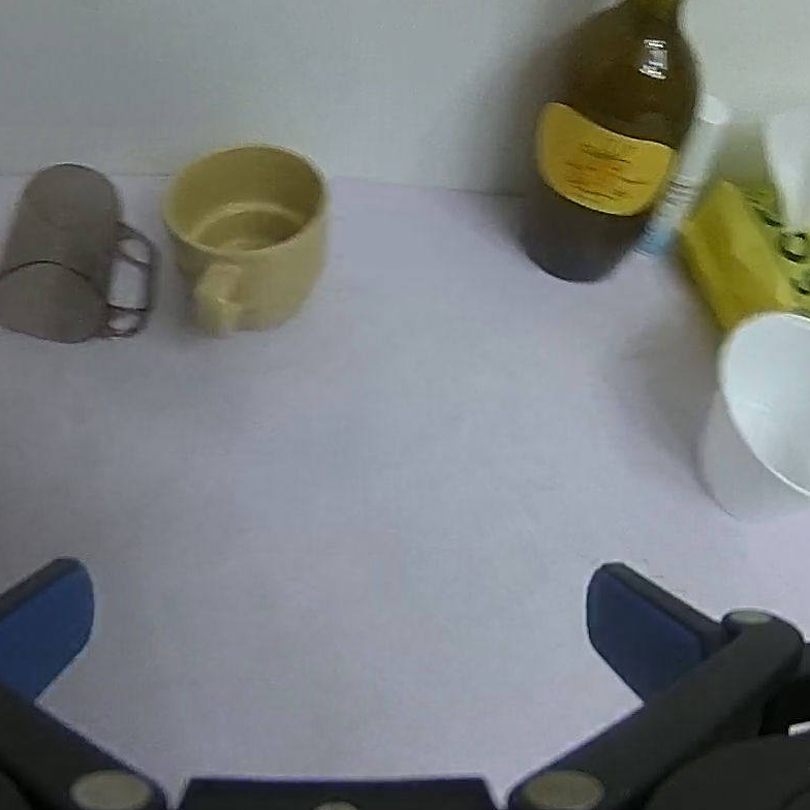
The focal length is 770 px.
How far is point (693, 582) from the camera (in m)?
0.346
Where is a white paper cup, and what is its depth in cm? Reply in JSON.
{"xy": [797, 431], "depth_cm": 37.0}
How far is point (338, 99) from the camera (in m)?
0.428
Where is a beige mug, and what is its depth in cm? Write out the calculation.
Position in the image: (246, 212)
Endpoints: (228, 149), (282, 322)
Size in the image = sqrt((282 - 228)^2 + (322 - 149)^2) = 181 px
True size ≈ 9.8 cm
Depth = focal length * true size / size in the image = 770 * 9.8 / 181 = 41.7 cm
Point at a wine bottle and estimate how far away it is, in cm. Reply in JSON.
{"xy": [608, 143], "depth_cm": 34.5}
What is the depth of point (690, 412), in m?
0.399
